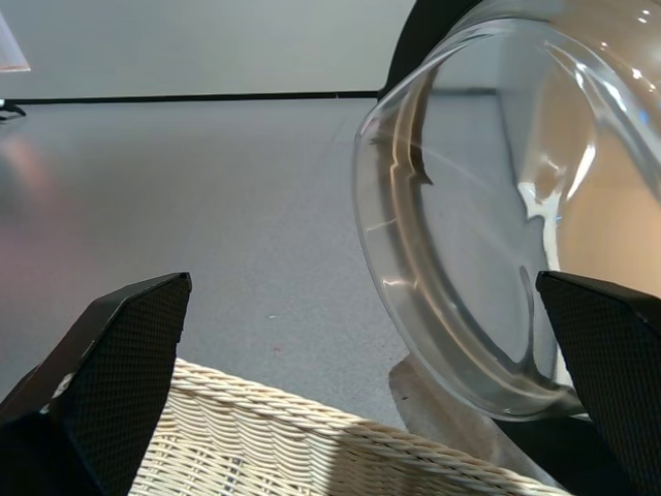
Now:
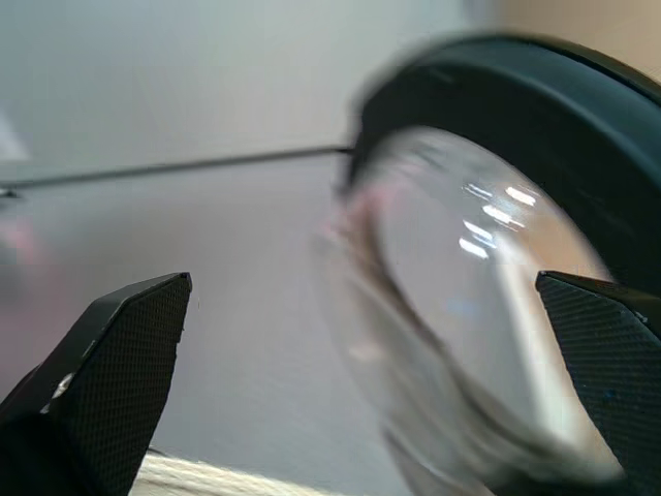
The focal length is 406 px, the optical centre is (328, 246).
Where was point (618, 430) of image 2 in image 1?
on the gripper
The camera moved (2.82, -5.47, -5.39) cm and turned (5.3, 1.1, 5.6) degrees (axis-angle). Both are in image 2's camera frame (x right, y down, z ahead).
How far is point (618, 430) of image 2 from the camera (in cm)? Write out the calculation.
Match in image 1: it moves with the camera, so can't triangulate
Estimated depth ≈ 7.7 cm
